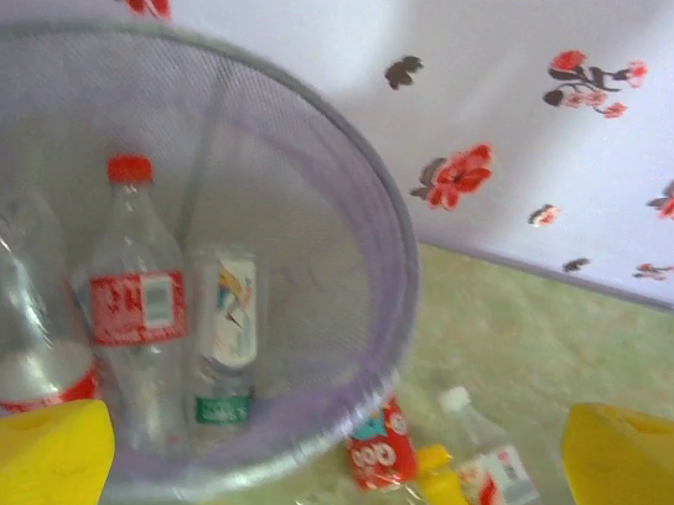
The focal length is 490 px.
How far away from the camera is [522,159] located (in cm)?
60.9

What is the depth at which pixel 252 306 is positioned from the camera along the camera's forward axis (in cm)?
36.2

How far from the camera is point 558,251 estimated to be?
0.76m

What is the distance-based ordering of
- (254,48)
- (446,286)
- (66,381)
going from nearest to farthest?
1. (66,381)
2. (254,48)
3. (446,286)

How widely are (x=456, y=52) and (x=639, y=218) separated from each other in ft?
1.33

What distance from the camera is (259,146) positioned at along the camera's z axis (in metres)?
0.33

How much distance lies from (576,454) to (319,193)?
0.824 ft

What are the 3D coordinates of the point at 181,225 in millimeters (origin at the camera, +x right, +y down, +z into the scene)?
(-122, -21, 379)

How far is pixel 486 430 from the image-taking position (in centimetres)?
55.6

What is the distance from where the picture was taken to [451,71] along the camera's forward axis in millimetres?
512

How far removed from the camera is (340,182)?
309mm

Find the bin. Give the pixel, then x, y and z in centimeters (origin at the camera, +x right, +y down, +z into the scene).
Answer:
(343, 193), at (0.4, -3.7, 30.8)

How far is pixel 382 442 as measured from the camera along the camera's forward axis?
435 millimetres

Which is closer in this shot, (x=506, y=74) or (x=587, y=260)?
(x=506, y=74)

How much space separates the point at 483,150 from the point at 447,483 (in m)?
0.38

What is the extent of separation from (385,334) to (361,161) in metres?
0.11

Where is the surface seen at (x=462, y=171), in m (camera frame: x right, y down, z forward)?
(0.161, -0.104, 0.624)

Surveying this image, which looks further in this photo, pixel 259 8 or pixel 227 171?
pixel 259 8
